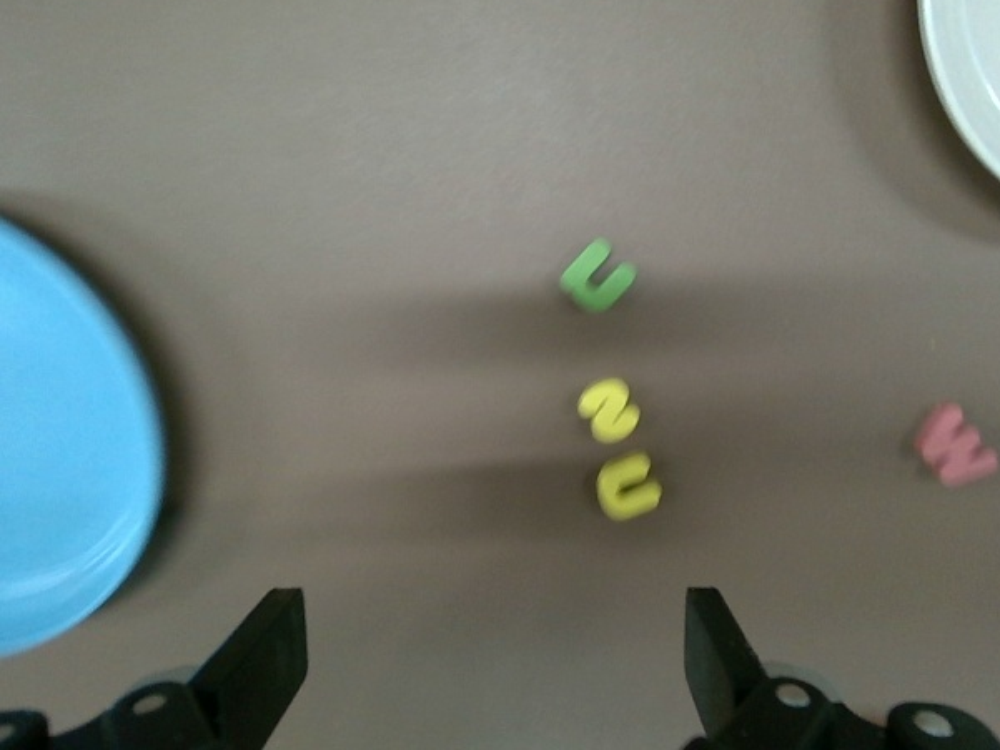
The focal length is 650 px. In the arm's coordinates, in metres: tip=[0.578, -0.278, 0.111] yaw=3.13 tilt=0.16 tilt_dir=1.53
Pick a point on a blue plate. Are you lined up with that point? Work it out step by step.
Blue plate: at (79, 409)
Where the gripper would land: (514, 433)
Error right in the image ≈ -0.184 m
Error up in the image ≈ 0.017 m
Image right, in the arm's axes = (cos(yaw), sin(yaw)) = (cos(3.13), sin(3.13)) = (-1.000, 0.012)
Image up, in the arm's axes = (-sin(yaw), cos(yaw)) = (-0.012, -1.000)
Move = error right · image right + error up · image up = -0.184 · (-1.000, 0.012) + 0.017 · (-0.012, -1.000) = (0.184, -0.019) m
Target = tip + move = (0.578, -0.278) + (0.184, -0.019) = (0.762, -0.297) m
Length of the move = √(0.184² + (-0.019)²) = 0.185 m
Lined up (within 0.02 m)? 0.185 ≥ 0.02, so no
